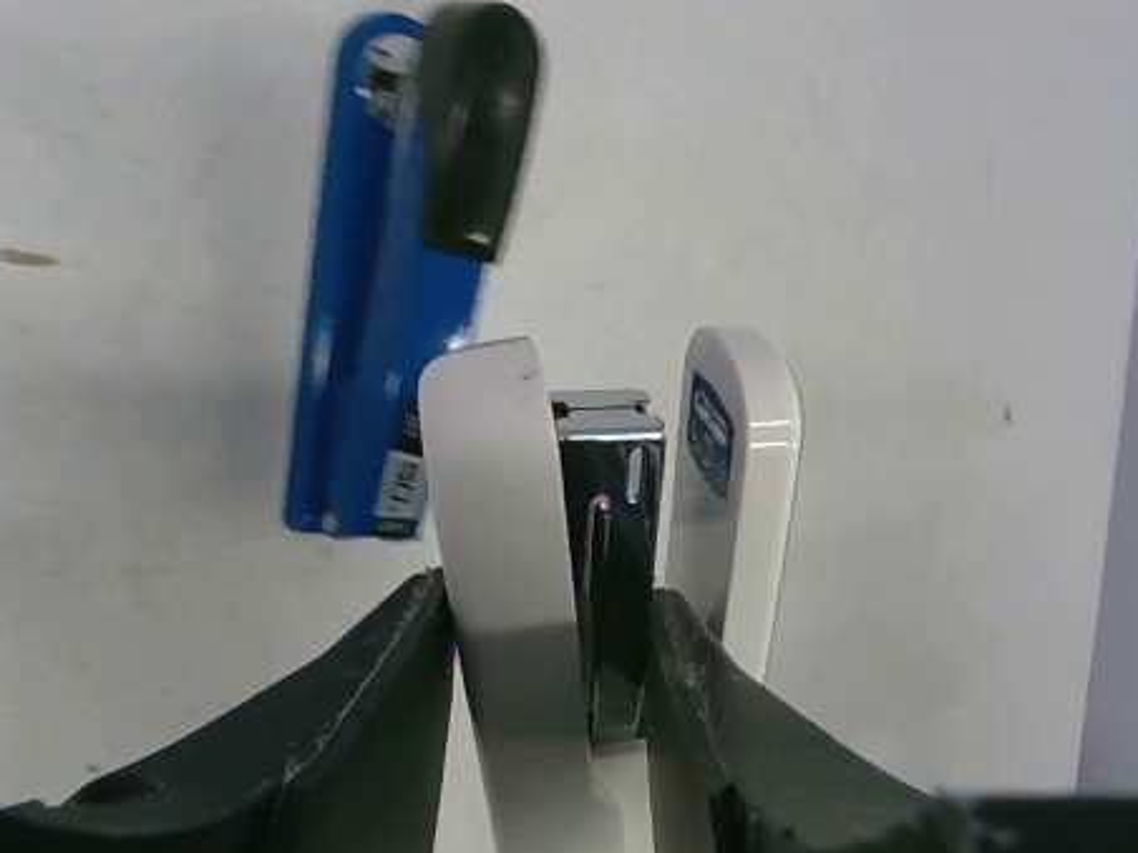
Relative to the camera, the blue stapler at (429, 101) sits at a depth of 24.8 centimetres.
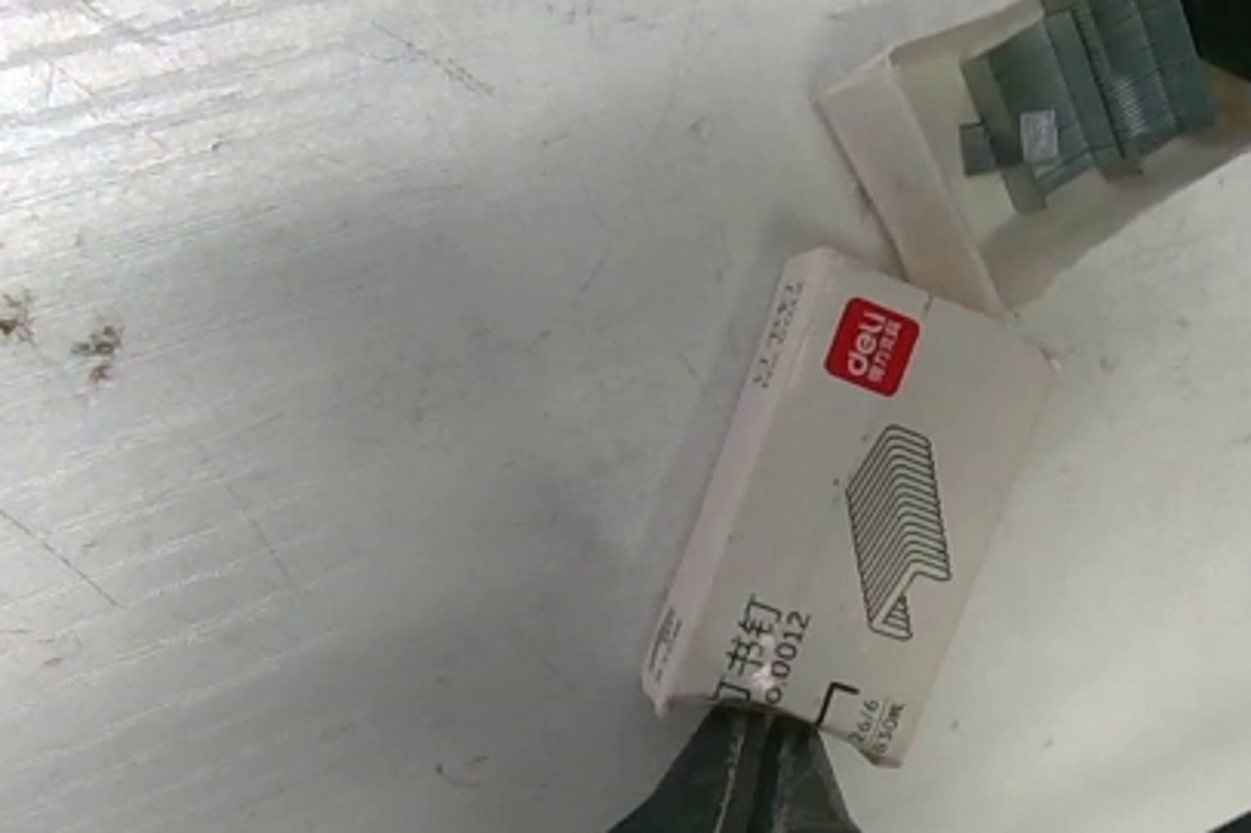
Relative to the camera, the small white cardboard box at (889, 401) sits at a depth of 12.9 centimetres.
